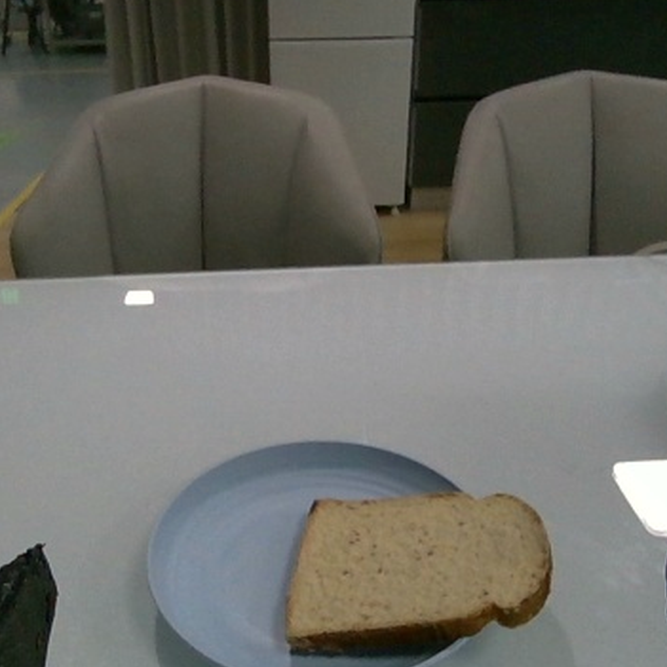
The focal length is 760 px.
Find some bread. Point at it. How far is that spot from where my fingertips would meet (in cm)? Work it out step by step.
Where the fingertips would meet: at (336, 540), depth ≈ 10.2 cm
Bread: at (398, 571), depth ≈ 40.4 cm
Forward = object depth - fingertip depth = 40.4 - 10.2 = 30.2 cm
Right of the fingertips ≈ 5.9 cm
Down from the fingertips ≈ 8.0 cm
Total distance = √(forward² + right² + down²) = √(30.2² + 5.9² + 8.0²) = 31.8 cm
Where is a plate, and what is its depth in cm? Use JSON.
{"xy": [225, 542], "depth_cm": 46.7}
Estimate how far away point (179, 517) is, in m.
0.473
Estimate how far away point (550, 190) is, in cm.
100.9
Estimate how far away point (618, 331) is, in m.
0.706
